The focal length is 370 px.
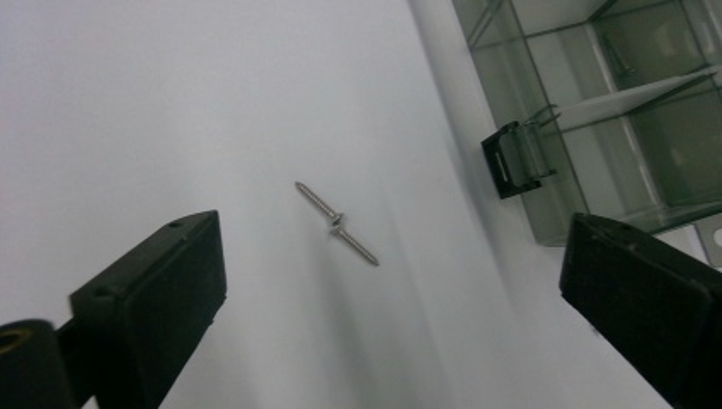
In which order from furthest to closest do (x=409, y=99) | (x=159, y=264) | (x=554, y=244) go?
1. (x=409, y=99)
2. (x=554, y=244)
3. (x=159, y=264)

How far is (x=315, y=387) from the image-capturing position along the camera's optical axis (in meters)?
0.149

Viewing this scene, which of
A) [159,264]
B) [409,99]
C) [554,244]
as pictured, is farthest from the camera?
[409,99]

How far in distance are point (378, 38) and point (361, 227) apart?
3.48 inches

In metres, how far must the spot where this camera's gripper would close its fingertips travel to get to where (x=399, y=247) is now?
0.049

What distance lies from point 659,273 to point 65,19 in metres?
0.229

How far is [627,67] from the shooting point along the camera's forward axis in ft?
0.548

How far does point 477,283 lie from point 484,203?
35mm

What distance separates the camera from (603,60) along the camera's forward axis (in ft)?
0.574

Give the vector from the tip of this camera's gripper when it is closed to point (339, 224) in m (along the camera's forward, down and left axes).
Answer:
(0.046, 0.002, 0.018)

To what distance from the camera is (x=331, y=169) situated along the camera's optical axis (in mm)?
162

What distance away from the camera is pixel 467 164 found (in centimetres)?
16.6

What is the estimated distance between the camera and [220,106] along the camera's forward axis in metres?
0.162

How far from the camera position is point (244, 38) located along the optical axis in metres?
0.168

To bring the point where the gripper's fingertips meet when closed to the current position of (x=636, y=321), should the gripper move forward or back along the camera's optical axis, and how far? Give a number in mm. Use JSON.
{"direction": "back", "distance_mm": 42}

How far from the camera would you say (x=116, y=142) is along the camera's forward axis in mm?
158

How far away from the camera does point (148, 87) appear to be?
162 mm

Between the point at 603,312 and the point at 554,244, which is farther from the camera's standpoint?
the point at 554,244

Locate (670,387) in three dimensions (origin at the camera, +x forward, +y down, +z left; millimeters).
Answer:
(64, 32, -54)

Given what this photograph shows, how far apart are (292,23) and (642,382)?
22.2cm

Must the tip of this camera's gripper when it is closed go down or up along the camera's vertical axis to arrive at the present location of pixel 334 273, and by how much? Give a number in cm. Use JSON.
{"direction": "down", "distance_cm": 2.3}

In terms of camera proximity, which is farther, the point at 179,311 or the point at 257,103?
the point at 257,103

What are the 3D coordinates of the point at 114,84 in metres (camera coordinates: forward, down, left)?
(0.161, -0.052, 0.108)

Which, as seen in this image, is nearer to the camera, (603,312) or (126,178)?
(603,312)

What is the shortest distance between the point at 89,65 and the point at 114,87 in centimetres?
1.5

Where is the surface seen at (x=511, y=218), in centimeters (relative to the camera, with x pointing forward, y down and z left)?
(16.4, 0.7, -6.7)

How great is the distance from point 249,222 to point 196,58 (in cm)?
7.8
